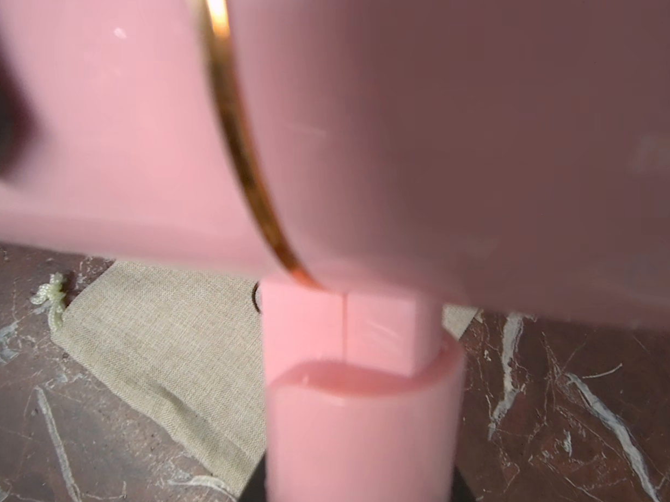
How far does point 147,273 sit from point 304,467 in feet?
0.73

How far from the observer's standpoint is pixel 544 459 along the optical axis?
0.837ft

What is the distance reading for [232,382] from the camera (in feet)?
0.82

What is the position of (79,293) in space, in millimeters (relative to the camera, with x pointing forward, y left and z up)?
(247, 164, -25)

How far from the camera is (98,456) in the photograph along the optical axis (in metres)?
0.24

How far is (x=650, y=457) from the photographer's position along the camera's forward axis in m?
0.26

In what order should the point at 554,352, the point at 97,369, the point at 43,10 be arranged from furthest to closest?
the point at 554,352 > the point at 97,369 > the point at 43,10

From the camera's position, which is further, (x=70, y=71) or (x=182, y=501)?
(x=182, y=501)

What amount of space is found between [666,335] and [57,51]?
1.236 ft

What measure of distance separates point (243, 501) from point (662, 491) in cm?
33.7

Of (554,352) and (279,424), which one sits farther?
(554,352)

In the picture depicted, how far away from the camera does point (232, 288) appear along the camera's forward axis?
252 mm

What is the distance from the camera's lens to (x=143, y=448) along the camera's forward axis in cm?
24.0

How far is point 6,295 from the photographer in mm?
245

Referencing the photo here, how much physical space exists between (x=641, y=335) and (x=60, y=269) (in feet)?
1.37

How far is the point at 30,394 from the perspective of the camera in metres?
0.24

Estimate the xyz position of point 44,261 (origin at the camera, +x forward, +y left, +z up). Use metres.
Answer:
(0.249, 0.188, -0.006)

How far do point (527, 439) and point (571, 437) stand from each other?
0.111ft

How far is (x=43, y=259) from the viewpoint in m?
0.25

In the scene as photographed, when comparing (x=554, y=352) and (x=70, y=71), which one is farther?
(x=554, y=352)

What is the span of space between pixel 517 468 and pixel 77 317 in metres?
0.30

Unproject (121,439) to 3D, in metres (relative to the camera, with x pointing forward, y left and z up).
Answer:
(0.240, 0.133, -0.110)

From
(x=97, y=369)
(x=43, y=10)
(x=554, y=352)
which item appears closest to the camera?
(x=43, y=10)
